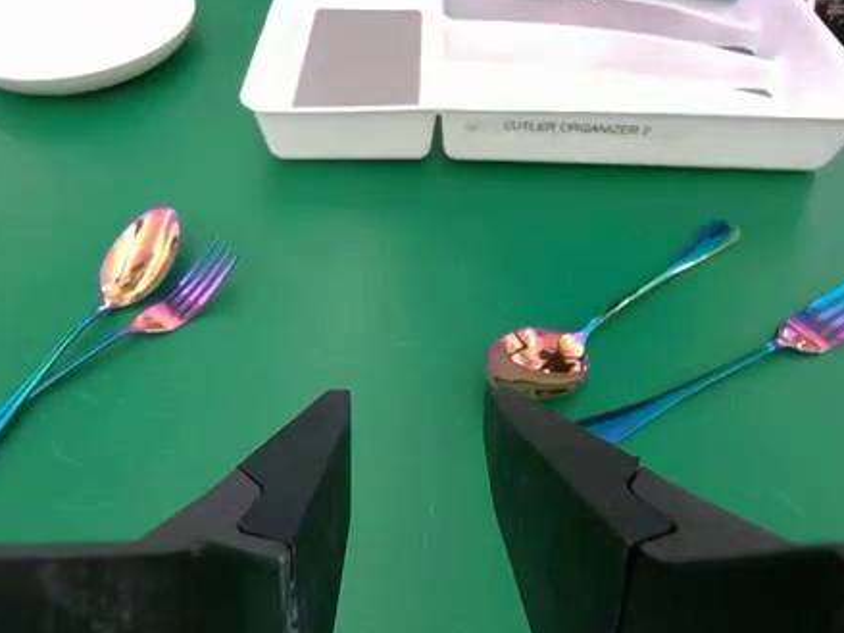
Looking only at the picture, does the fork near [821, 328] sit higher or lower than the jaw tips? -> In the picture, the fork near [821, 328] appears higher than the jaw tips.
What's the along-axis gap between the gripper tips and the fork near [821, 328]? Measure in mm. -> The fingertips would come level with the fork near [821, 328] after a forward move of 216mm.
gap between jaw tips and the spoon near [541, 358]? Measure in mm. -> The distance separating the spoon near [541, 358] from the fingertips is 205mm.
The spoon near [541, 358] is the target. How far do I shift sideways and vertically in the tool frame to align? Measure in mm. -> Aligning the claw with the spoon near [541, 358] in the end effector's frame takes 74mm to the right and 66mm down.
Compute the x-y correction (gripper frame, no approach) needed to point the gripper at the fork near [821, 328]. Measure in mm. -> Aligning the claw with the fork near [821, 328] in the end effector's frame takes 236mm to the right and 64mm down.
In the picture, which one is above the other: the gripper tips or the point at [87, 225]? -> The point at [87, 225] appears above the gripper tips in the picture.
